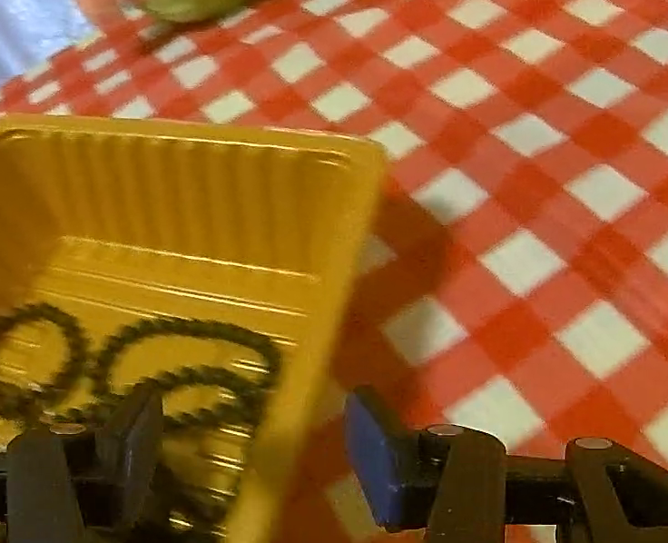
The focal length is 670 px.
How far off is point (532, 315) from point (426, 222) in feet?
0.247

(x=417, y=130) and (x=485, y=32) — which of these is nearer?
(x=417, y=130)

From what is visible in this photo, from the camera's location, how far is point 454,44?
0.395 metres

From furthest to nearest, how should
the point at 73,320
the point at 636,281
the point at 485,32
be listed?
the point at 485,32 → the point at 73,320 → the point at 636,281

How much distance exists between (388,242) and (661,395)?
0.476ft

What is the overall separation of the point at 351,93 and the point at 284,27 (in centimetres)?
10.9

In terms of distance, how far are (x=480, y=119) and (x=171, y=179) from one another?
164mm

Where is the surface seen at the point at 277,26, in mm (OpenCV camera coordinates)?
(-39, -178, 472)

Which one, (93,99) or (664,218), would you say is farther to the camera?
(93,99)

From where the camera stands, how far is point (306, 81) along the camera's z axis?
418mm

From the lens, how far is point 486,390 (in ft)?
0.843

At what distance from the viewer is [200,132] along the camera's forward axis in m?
0.288

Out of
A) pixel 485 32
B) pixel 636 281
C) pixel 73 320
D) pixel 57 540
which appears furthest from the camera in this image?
pixel 485 32

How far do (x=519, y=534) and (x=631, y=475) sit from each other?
0.477ft

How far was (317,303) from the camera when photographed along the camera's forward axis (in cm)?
23.2

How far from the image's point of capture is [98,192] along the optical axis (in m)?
0.319

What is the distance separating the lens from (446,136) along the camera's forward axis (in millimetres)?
350

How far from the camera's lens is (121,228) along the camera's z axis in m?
0.331

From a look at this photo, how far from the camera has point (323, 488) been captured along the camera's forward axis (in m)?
0.249

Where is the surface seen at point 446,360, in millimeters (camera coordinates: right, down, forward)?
(46, 36, 271)

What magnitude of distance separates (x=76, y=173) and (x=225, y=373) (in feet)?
0.409

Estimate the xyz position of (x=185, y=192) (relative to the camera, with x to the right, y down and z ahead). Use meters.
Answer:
(-0.068, -0.036, 0.304)

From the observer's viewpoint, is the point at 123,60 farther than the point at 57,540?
Yes
